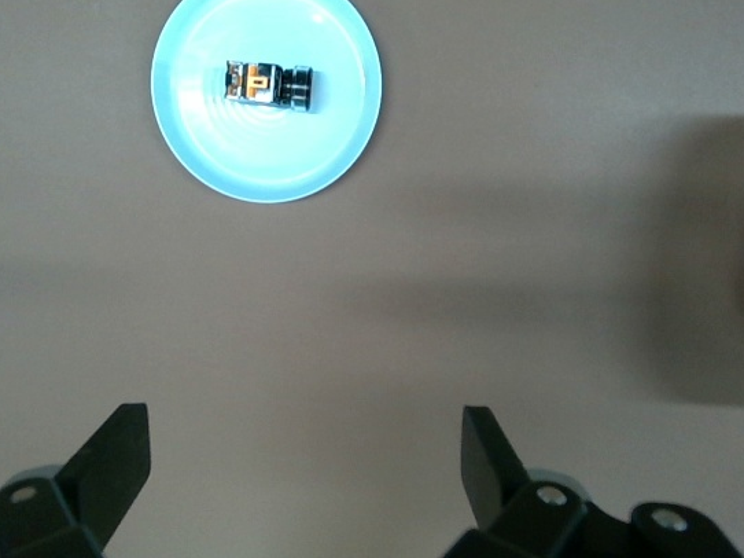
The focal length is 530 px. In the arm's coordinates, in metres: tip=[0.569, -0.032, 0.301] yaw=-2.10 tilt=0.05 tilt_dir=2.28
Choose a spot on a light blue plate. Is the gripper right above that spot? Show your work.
Light blue plate: pixel (257, 14)
Going straight down, the gripper lands at: (333, 259)
Gap right in the image ~ -0.056 m
Gap up in the image ~ 0.204 m
Image right, in the arm's axes = (cos(yaw), sin(yaw)) = (cos(-2.10), sin(-2.10)) = (-0.505, -0.863)
Image up, in the arm's axes = (-sin(yaw), cos(yaw)) = (0.863, -0.505)
Move = gap right * image right + gap up * image up = -0.056 * (-0.505, -0.863) + 0.204 * (0.863, -0.505) = (0.204, -0.055) m
New position = tip + move = (0.569, -0.032) + (0.204, -0.055) = (0.773, -0.087) m
Distance to move = sqrt(0.204**2 + (-0.055)**2) = 0.211 m
Lined up (within 0.02 m)? 0.211 >= 0.02, so no
